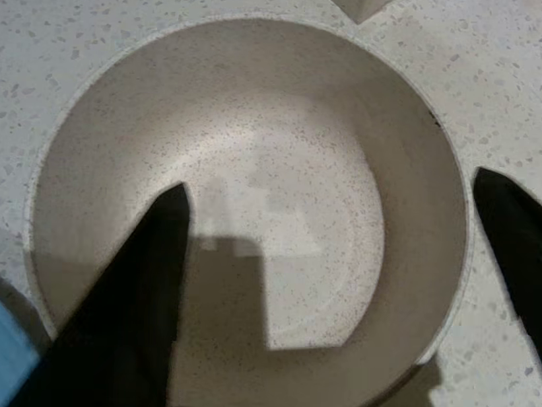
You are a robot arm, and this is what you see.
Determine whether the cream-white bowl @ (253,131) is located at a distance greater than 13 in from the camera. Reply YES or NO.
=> NO
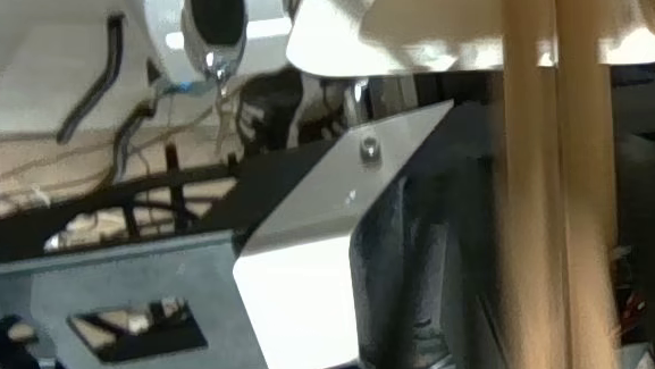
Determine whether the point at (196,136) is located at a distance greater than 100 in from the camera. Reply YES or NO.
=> NO
